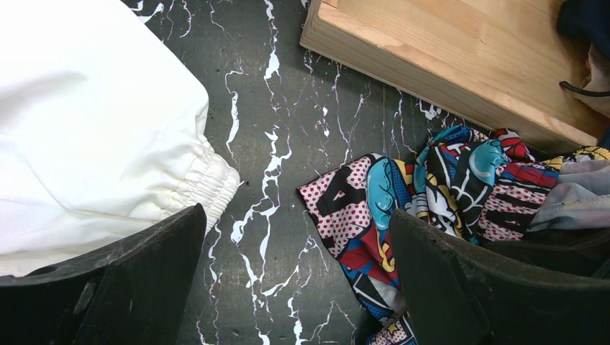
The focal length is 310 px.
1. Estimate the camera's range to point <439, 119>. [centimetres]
Close to 36.3cm.
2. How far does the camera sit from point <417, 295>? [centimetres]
That's 11.1cm.
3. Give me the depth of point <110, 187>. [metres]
Looks like 0.218m.
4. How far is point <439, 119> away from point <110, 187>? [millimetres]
Best guess: 340mm.
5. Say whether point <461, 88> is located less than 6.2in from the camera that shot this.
No
